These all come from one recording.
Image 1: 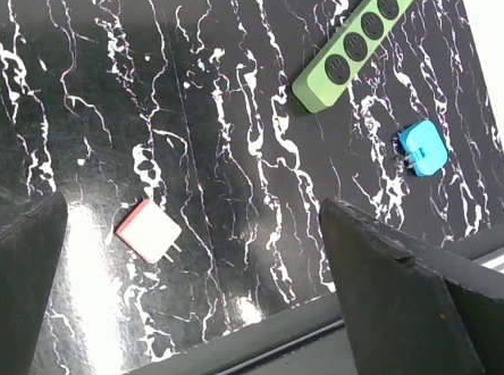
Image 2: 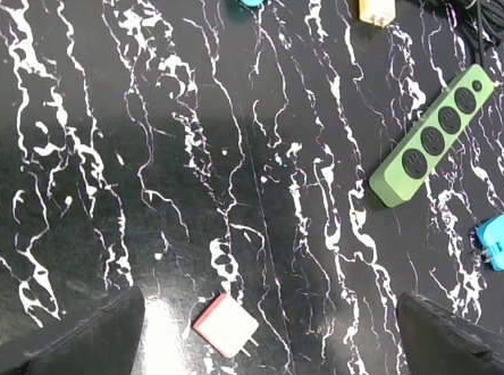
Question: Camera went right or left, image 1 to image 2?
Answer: Left.

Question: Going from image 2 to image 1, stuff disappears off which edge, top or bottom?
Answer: Top.

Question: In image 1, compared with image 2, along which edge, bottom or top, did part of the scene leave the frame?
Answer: Top.

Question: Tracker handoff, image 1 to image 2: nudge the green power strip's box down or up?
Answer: Down.

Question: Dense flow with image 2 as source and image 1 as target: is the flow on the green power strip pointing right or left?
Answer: Left.

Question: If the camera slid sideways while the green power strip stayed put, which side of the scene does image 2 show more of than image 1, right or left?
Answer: Left.

